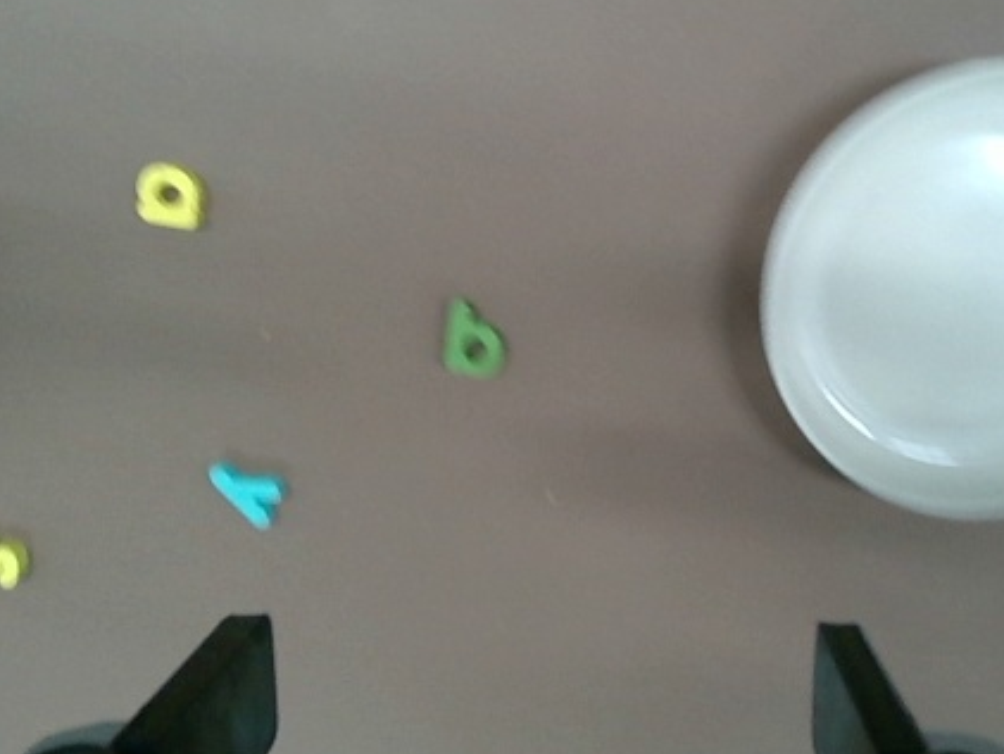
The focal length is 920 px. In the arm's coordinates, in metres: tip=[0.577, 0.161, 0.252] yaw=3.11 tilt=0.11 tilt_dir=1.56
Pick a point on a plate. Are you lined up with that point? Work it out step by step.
Plate: at (995, 291)
Where the gripper would land: (581, 313)
Gap right in the image ≈ 0.185 m
Gap up in the image ≈ 0.010 m
Image right, in the arm's axes = (cos(yaw), sin(yaw)) = (cos(3.11), sin(3.11)) = (-1.000, 0.032)
Image up, in the arm's axes = (-sin(yaw), cos(yaw)) = (-0.032, -1.000)
Move = gap right * image right + gap up * image up = 0.185 * (-1.000, 0.032) + 0.010 * (-0.032, -1.000) = (-0.185, -0.004) m
Target = tip + move = (0.577, 0.161) + (-0.185, -0.004) = (0.392, 0.157) m
Distance to move = sqrt((-0.185)^2 + (-0.004)^2) = 0.185 m
Lined up (within 0.02 m)? 0.185 >= 0.02, so no
